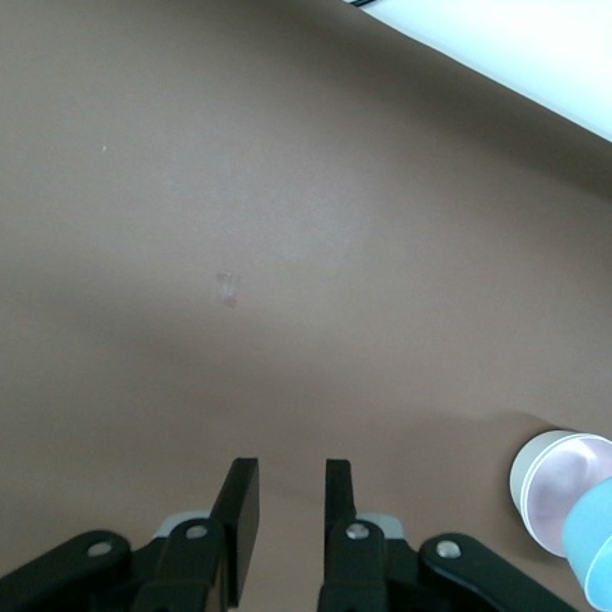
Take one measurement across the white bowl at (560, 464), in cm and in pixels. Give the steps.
Actual size ≈ 11.0 cm
Edges: (525, 523), (597, 436)
Apparent size = √((597 − 525)² + (523 − 436)²) = 113 px
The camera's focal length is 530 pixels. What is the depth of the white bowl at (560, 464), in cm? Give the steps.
Distance = focal length × actual size ÷ apparent size = 530 × 11.0 ÷ 113 = 51.6 cm
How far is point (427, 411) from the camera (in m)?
0.521
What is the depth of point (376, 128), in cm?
49.4
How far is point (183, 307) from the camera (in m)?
0.477
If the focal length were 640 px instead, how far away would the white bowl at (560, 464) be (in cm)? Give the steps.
Distance = focal length × actual size ÷ apparent size = 640 × 11.0 ÷ 113 = 62.3 cm
